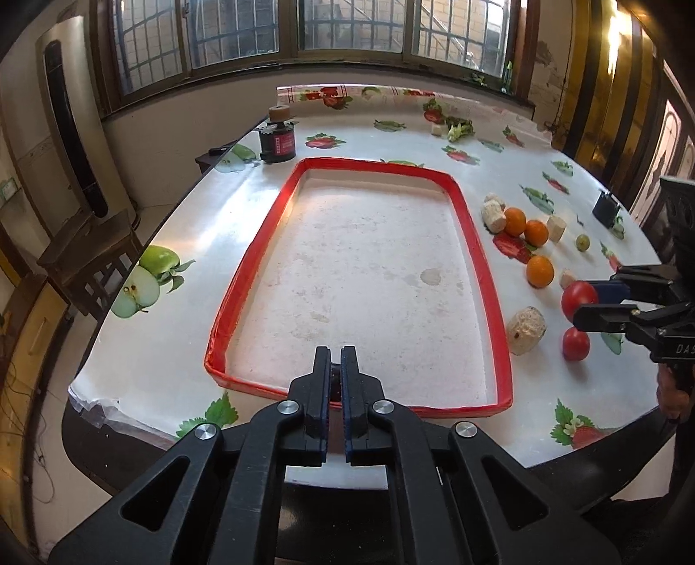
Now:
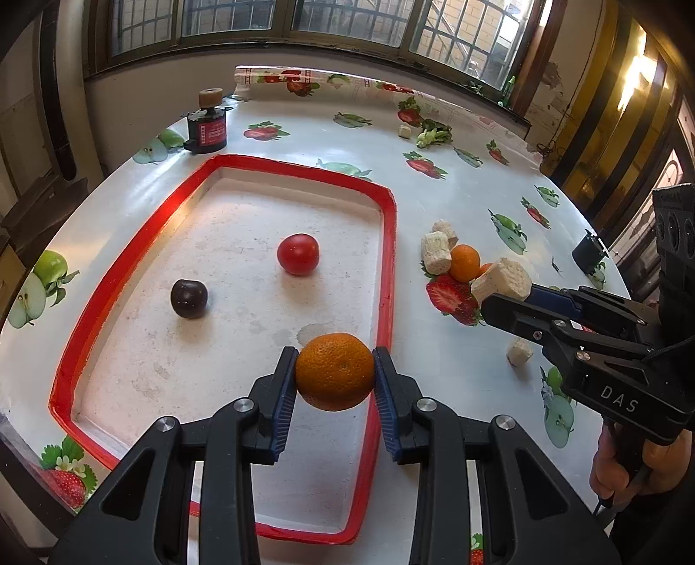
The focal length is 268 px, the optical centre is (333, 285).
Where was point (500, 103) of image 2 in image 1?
[503, 90]
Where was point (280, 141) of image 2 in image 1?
[341, 147]
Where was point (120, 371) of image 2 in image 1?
[275, 327]
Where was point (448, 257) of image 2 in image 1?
[504, 217]
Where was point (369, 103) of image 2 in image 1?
[398, 109]
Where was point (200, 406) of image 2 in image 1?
[364, 336]
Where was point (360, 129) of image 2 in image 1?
[399, 132]
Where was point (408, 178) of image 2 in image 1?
[453, 166]
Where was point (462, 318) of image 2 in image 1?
[522, 260]
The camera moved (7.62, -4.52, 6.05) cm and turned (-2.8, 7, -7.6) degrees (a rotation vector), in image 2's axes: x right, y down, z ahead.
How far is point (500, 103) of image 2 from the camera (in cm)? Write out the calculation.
Match in image 1: (503, 90)
Lens distortion: too large to triangulate
Depth ~ 95.0 cm
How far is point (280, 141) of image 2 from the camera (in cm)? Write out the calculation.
Match in image 1: (341, 147)
Lens distortion: too large to triangulate
Depth ~ 36.1 cm
